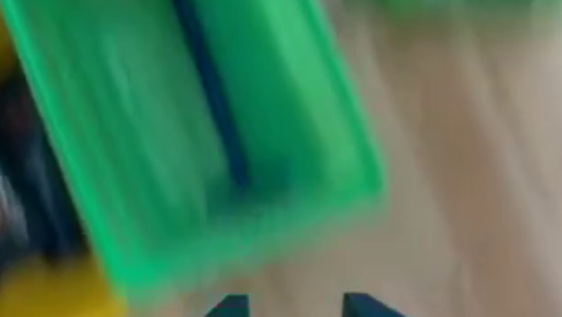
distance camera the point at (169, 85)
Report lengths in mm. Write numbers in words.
two hundred eighty-five millimetres

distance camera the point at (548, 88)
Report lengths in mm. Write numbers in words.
two hundred eighty-six millimetres

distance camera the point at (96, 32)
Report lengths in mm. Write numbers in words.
two hundred eighty-one millimetres

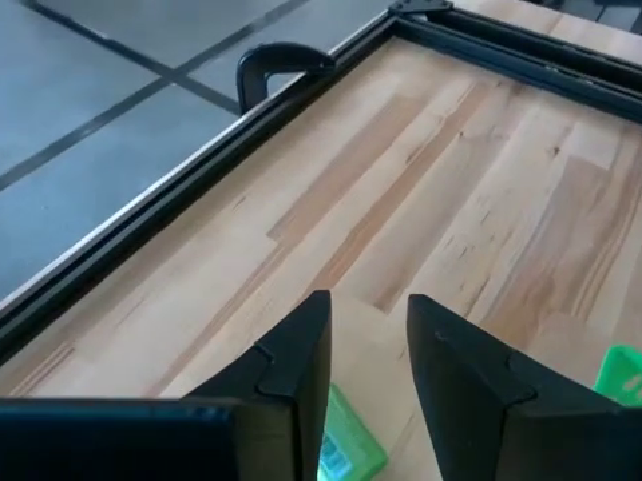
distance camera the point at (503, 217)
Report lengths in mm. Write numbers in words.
three hundred sixty-three millimetres

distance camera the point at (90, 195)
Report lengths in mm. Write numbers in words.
one thousand six hundred fifty-one millimetres

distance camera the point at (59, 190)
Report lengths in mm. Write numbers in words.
one thousand six hundred seventy-two millimetres

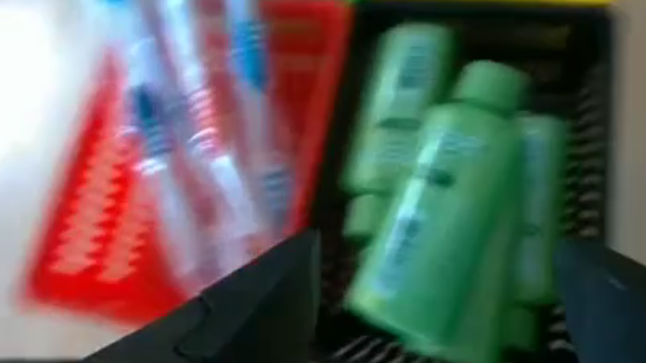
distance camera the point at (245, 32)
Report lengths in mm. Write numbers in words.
two hundred forty-six millimetres

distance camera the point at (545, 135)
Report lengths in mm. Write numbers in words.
two hundred twelve millimetres

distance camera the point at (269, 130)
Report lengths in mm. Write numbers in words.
two hundred fifty-three millimetres

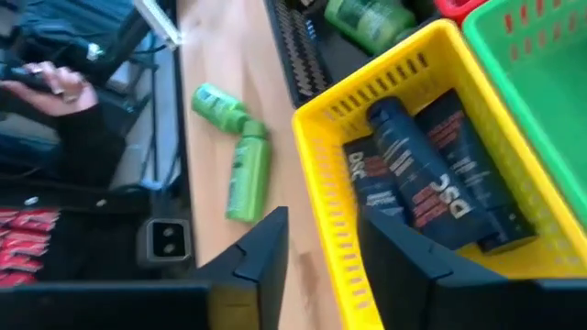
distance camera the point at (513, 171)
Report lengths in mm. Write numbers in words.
one hundred forty-three millimetres

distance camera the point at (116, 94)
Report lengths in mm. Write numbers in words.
two thousand four hundred seventy-six millimetres

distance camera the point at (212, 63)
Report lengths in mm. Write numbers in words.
four hundred one millimetres

